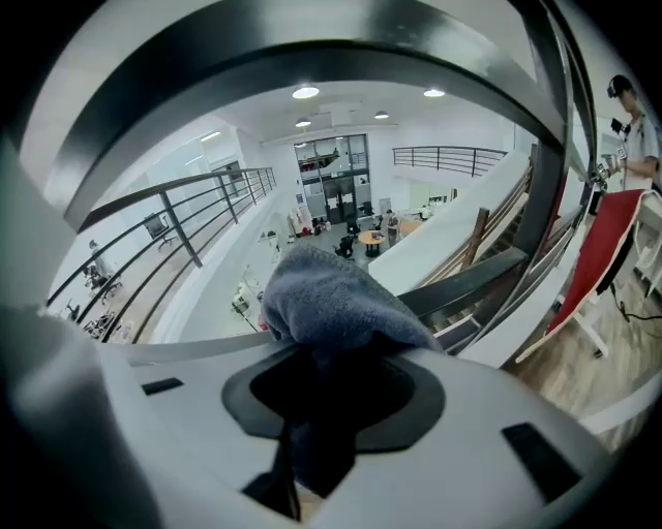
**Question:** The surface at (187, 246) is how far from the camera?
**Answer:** 4.2 feet

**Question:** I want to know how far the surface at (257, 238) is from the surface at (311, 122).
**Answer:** 18.7 feet

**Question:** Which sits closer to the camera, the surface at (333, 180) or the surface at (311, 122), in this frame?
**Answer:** the surface at (311, 122)

